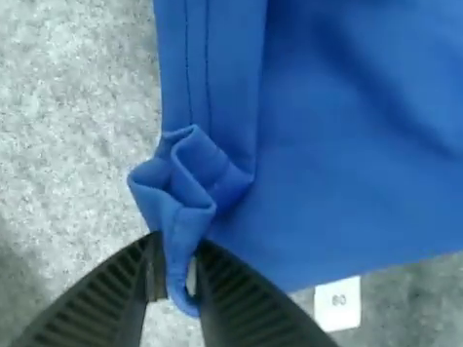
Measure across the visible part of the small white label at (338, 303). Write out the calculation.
Real span ~ 2.1 cm
Edge pixels: (314, 305), (361, 303)
Apparent span = sqrt((361 - 314)**2 + (305 - 303)**2) = 47 px
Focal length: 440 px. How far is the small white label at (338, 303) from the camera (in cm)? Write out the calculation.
Depth = focal length * real span / apparent span = 440 * 2.1 / 47 = 19.7 cm
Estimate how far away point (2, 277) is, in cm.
19.7
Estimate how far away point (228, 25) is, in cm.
14.5
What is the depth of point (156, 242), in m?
0.124
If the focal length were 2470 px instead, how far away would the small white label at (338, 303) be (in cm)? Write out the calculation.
Depth = focal length * real span / apparent span = 2470 * 2.1 / 47 = 110.4 cm
